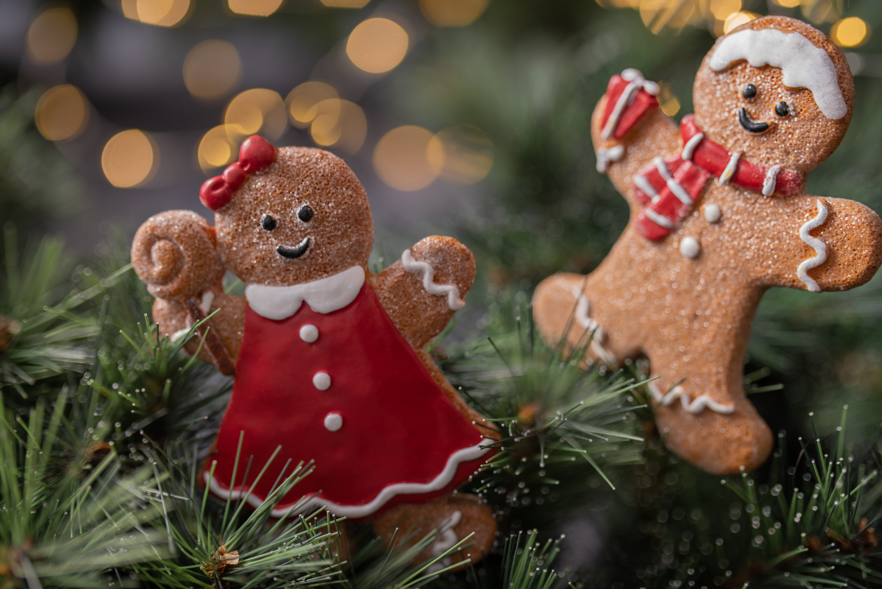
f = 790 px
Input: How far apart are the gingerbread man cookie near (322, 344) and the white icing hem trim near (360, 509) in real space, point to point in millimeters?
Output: 38 millimetres.
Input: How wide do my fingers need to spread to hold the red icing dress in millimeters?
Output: 57 millimetres.
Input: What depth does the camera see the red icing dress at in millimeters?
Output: 174 millimetres.
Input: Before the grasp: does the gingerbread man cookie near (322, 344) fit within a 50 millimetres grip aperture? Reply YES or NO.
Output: NO.
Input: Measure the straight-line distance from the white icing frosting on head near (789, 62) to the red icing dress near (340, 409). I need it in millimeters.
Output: 124 millimetres.
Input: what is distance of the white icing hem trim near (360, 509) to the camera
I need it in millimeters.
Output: 175 millimetres.
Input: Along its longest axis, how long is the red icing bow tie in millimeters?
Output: 20 millimetres.
